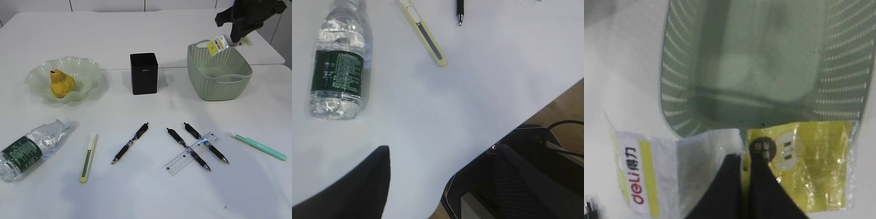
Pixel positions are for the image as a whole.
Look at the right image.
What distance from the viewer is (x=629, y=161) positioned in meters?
0.137

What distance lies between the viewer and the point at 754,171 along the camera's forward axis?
10.2 centimetres

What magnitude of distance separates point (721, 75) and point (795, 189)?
0.209m

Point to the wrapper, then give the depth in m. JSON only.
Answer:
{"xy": [700, 164], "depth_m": 0.135}

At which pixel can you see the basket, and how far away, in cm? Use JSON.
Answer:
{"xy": [773, 40], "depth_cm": 32.8}

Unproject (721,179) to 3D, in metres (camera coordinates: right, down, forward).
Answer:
(-0.002, 0.020, 0.097)

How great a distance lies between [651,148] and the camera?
0.132 m

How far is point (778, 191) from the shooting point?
0.298 feet

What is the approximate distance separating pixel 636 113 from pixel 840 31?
0.206 metres

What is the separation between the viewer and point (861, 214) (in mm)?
324

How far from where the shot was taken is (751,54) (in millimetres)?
326

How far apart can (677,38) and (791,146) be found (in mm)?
175

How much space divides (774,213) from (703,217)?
17mm

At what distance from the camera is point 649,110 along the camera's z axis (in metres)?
0.321

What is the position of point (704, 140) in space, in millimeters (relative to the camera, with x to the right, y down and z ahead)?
(-10, 12, 134)

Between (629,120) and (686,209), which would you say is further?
(629,120)

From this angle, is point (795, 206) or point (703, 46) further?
point (703, 46)

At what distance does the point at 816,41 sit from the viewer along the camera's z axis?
328 mm

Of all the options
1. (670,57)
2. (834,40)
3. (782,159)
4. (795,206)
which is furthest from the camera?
(834,40)
